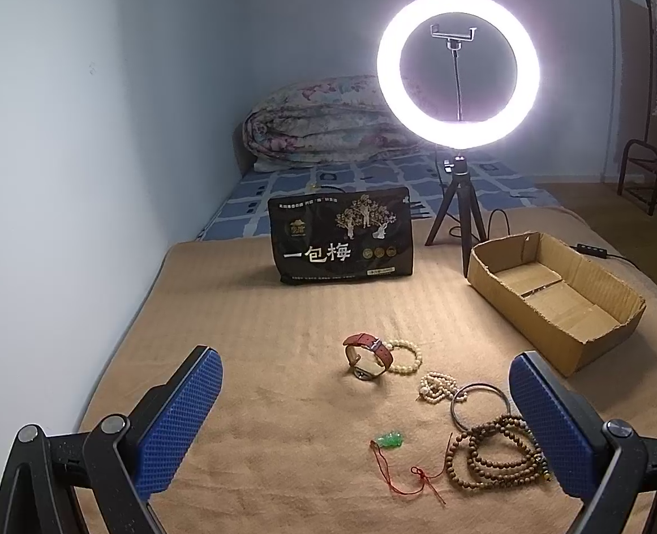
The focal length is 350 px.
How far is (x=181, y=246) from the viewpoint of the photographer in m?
0.771

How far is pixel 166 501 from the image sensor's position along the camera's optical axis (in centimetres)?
28.1

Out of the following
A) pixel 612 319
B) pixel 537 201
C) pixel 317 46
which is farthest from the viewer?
pixel 317 46

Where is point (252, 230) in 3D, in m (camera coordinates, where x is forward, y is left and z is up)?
(0.864, 0.193, 0.091)

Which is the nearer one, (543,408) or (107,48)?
(543,408)

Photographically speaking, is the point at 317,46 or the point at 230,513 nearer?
the point at 230,513

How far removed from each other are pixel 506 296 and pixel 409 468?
26.6 cm

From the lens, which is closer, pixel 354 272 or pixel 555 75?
pixel 354 272

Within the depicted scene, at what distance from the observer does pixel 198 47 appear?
852 mm

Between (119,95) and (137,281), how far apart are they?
358 mm

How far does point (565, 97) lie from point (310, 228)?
1.957 meters

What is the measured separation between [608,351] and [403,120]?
462 mm

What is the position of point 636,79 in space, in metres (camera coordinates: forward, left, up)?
(1.374, -2.025, 1.249)

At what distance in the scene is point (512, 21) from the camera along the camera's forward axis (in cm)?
37.9

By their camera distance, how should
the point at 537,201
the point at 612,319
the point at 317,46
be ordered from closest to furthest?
1. the point at 612,319
2. the point at 537,201
3. the point at 317,46

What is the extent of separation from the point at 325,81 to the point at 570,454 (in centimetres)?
136.7

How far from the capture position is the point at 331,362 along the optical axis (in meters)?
0.445

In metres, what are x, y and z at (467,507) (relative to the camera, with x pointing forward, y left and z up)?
(0.252, -0.124, -0.229)

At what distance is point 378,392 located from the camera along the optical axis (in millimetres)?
393

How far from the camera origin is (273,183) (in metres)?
1.191

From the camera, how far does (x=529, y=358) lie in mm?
93

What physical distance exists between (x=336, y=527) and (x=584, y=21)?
2466mm

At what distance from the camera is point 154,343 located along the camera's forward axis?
50.2cm
